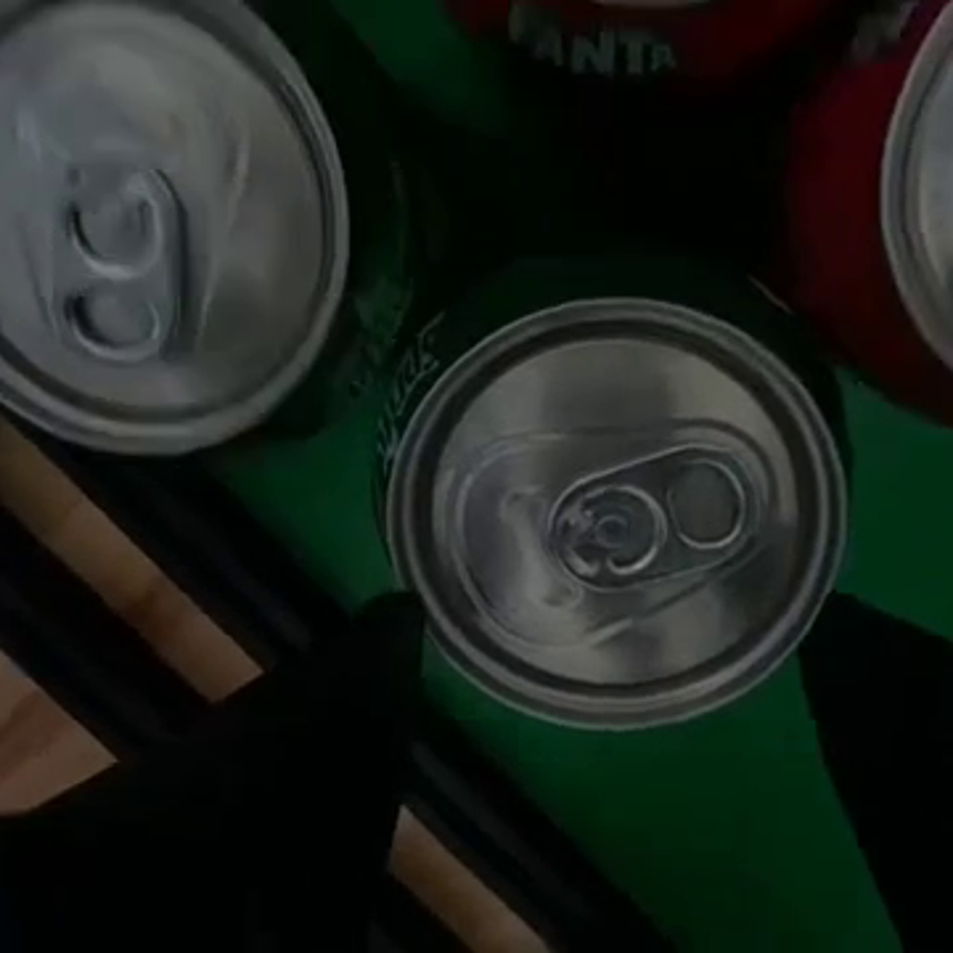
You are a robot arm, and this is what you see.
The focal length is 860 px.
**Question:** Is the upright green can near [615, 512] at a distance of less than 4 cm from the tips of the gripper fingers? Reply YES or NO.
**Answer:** YES

